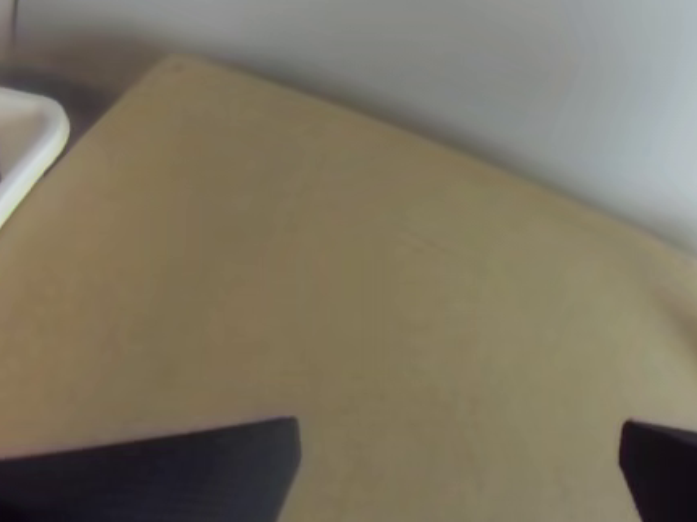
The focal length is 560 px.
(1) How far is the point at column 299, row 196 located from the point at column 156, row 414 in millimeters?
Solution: 219 mm
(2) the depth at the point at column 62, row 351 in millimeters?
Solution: 314 mm
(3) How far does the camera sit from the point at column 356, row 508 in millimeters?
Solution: 297 mm
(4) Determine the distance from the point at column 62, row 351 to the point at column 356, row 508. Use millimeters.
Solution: 203 mm
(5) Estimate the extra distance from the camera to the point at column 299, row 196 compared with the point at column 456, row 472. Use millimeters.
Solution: 132 mm
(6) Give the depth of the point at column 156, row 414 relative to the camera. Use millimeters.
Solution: 306 mm
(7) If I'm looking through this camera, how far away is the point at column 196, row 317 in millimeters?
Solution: 356 mm
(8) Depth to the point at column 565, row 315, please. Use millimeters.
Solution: 441 mm
